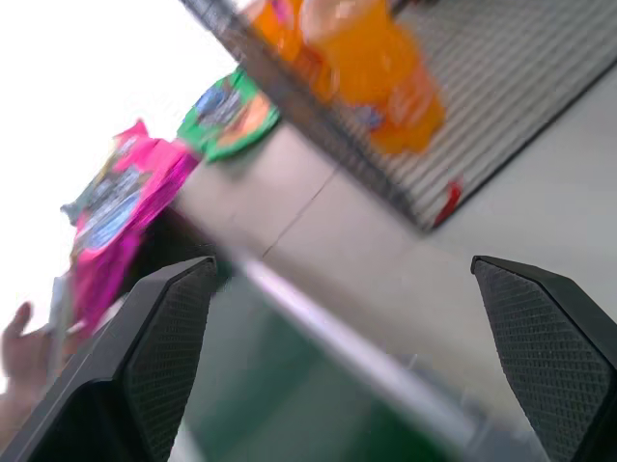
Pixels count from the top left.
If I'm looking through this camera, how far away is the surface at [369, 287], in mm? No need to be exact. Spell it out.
two hundred fifty-four millimetres
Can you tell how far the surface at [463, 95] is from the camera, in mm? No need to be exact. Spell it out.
two hundred ninety-three millimetres
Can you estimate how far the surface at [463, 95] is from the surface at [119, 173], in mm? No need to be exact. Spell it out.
four hundred four millimetres
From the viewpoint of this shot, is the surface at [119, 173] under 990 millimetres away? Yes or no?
yes
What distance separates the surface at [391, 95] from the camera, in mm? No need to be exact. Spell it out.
two hundred sixty-two millimetres
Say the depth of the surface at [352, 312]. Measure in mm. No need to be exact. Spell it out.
two hundred fifty-one millimetres
